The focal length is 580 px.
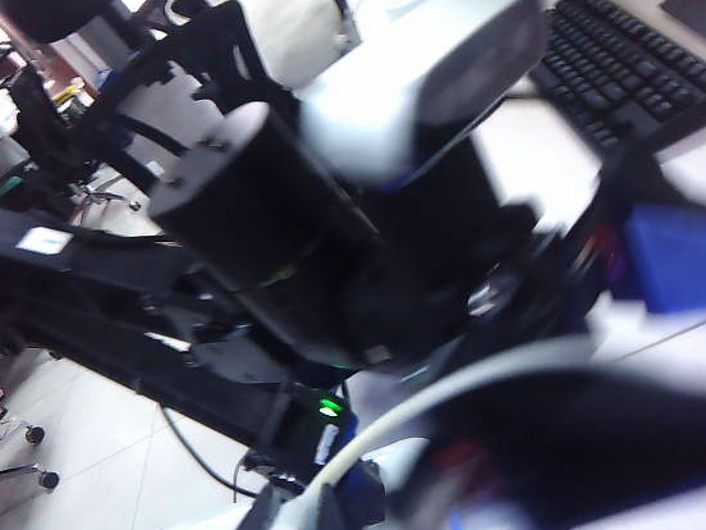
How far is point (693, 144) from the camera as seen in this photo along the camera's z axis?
0.585m

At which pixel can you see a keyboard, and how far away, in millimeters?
[631,54], 683 millimeters

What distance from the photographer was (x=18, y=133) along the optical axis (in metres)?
3.802

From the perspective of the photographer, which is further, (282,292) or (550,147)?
(550,147)

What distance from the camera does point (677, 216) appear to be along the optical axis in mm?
173

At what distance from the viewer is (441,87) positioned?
5.50 inches

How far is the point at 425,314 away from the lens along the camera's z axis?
0.636 ft

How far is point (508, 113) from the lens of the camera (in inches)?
31.18

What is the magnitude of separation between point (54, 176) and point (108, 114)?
2917 mm

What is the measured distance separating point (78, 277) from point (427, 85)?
0.260 meters

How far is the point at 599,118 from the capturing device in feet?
2.133

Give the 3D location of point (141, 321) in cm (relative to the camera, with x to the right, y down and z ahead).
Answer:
(-11.5, 3.1, 31.7)

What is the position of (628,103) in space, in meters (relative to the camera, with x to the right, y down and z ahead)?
(0.301, -0.176, 0.637)

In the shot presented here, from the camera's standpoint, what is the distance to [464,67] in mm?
142

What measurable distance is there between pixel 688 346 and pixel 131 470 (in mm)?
2289

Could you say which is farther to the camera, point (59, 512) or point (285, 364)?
point (59, 512)

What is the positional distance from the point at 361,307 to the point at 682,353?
1.171ft
